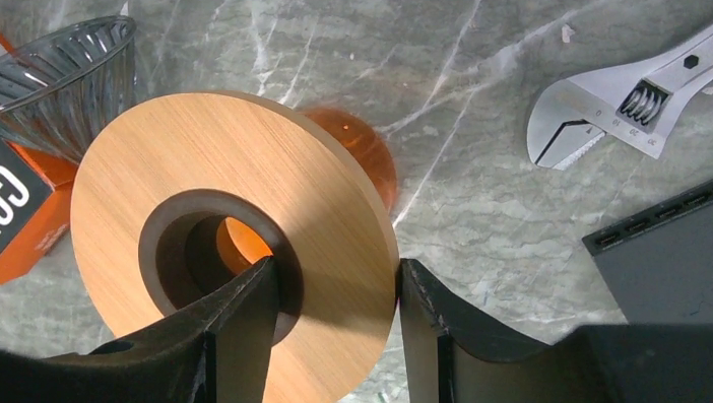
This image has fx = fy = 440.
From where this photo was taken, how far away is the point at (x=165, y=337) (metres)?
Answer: 0.079 m
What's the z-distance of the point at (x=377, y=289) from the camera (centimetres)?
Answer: 13.8 cm
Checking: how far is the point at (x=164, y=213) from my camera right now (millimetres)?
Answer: 146 mm
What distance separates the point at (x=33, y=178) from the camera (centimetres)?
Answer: 26.6 cm
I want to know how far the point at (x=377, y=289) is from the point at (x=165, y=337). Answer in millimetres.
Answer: 72 mm
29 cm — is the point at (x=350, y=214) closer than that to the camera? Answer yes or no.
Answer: Yes
